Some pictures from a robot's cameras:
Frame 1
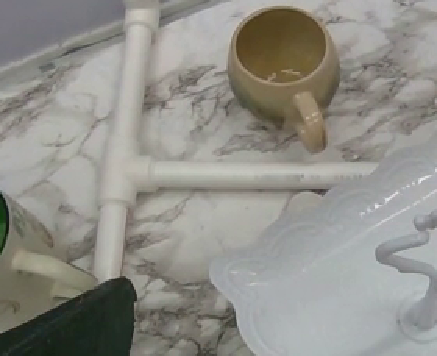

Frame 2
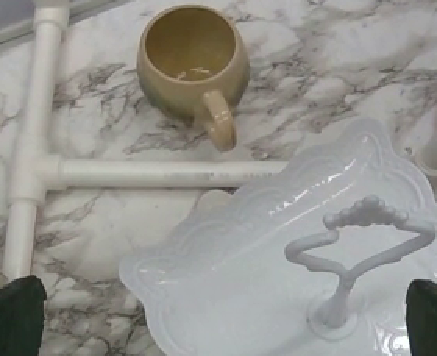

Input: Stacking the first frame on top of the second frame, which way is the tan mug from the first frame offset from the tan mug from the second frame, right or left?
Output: right
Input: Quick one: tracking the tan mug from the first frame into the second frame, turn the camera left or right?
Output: left
